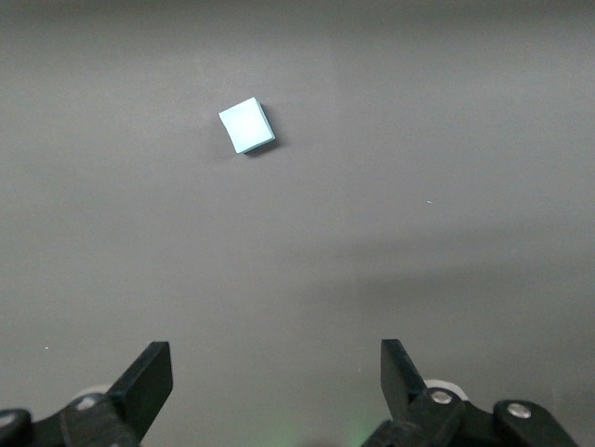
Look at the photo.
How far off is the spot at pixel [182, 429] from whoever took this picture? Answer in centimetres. The spot at pixel [182, 429] sits about 68.3 centimetres away.
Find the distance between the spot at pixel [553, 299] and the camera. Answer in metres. The camera is 0.633 metres from the spot at pixel [553, 299].
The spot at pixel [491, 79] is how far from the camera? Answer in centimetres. Close to 56.3 centimetres.
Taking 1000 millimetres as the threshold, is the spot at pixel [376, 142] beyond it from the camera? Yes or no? No
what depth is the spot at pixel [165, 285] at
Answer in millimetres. The spot at pixel [165, 285] sits about 628 millimetres away.
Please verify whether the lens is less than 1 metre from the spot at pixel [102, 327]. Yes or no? Yes
